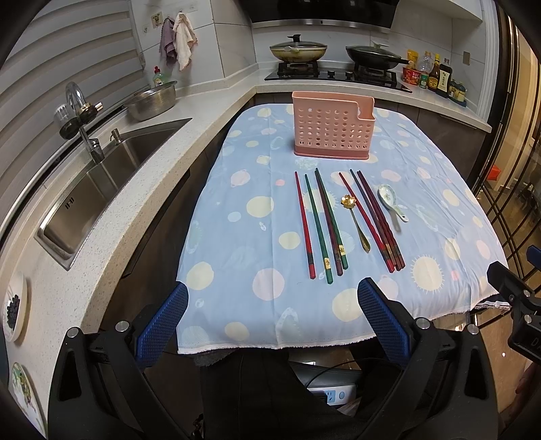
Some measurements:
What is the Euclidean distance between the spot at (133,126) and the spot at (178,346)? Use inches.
Looks like 35.5 inches.
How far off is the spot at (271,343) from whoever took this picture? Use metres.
Depth: 0.249 metres.
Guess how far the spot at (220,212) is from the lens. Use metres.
Close to 0.381 metres.
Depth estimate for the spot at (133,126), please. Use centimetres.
Estimated at 71.3 centimetres.
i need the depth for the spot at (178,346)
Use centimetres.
Somewhere near 25.0 centimetres.
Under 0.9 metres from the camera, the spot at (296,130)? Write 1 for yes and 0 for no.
1
